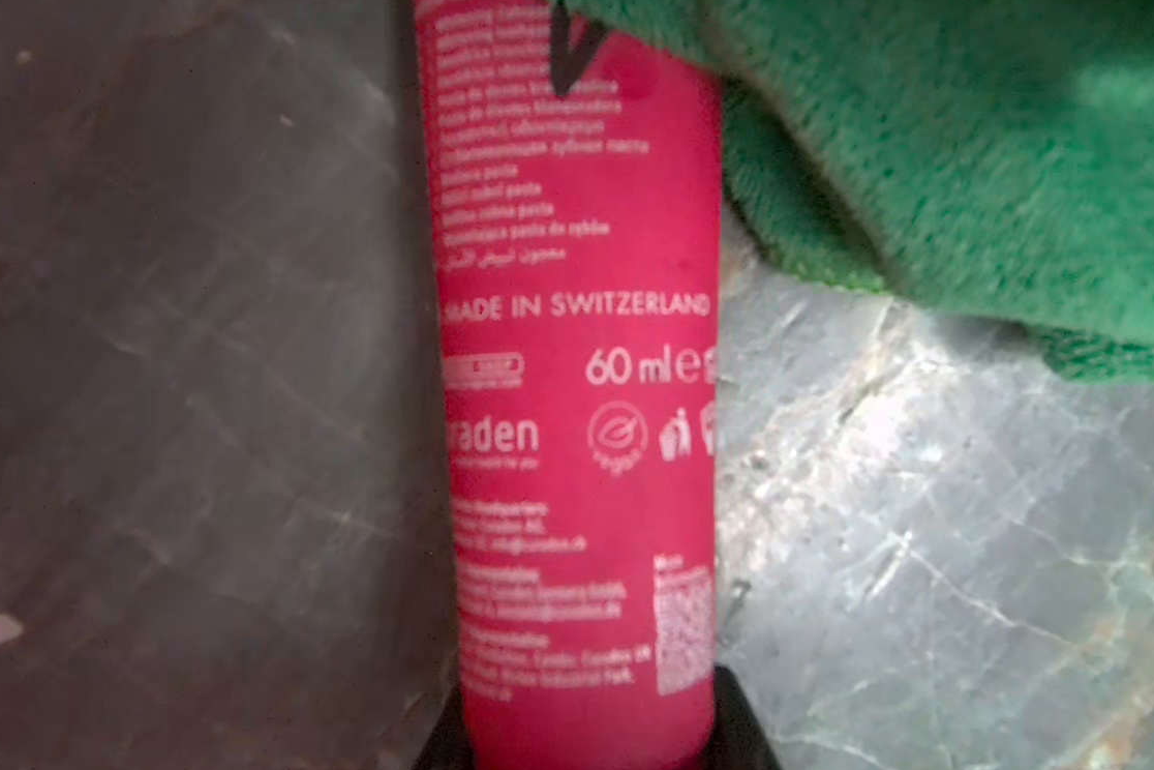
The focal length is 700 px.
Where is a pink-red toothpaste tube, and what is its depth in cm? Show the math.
Pixel: (573, 126)
Edges: (443, 364), (714, 345)
Size in the image = sqrt((714 - 443)^2 + (364 - 345)^2) = 272 px
Actual size ≈ 3.1 cm
Distance from the camera = focal length * actual size / size in the image = 700 * 3.1 / 272 = 8.0 cm
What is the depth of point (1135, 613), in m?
0.106
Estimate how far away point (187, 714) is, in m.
0.095
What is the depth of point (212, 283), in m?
0.093
